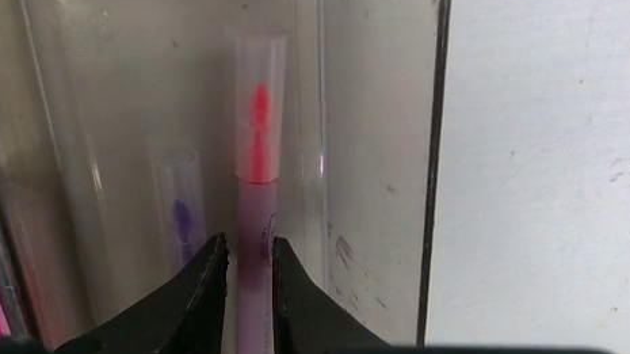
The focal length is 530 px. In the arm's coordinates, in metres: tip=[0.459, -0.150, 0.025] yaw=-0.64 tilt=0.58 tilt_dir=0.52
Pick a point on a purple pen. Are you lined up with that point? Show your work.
Purple pen: pixel (178, 212)
Where the gripper would land: (245, 239)
Error right in the image ≈ -0.018 m
Error up in the image ≈ 0.007 m
Image right, in the arm's axes = (cos(yaw), sin(yaw)) = (cos(-0.64), sin(-0.64)) = (0.802, -0.597)
Image up, in the arm's axes = (-sin(yaw), cos(yaw)) = (0.597, 0.802)
Move = error right * image right + error up * image up = -0.018 * (0.802, -0.597) + 0.007 * (0.597, 0.802) = (-0.010, 0.016) m
Target = tip + move = (0.459, -0.150) + (-0.010, 0.016) = (0.449, -0.134) m
Distance to move = sqrt((-0.010)^2 + 0.016^2) = 0.019 m
Lined up (within 0.02 m)? 0.019 < 0.02, so yes
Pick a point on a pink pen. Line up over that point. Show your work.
Pink pen: pixel (258, 124)
Where the gripper would land: (245, 239)
Error right in the image ≈ 0.004 m
Error up in the image ≈ 0.034 m
Image right, in the arm's axes = (cos(yaw), sin(yaw)) = (cos(-0.64), sin(-0.64)) = (0.802, -0.597)
Image up, in the arm's axes = (-sin(yaw), cos(yaw)) = (0.597, 0.802)
Move = error right * image right + error up * image up = 0.004 * (0.802, -0.597) + 0.034 * (0.597, 0.802) = (0.024, 0.025) m
Target = tip + move = (0.459, -0.150) + (0.024, 0.025) = (0.483, -0.125) m
Distance to move = sqrt(0.024^2 + 0.025^2) = 0.035 m
Lined up before moving (within 0.02 m)? 0.035 >= 0.02, so no
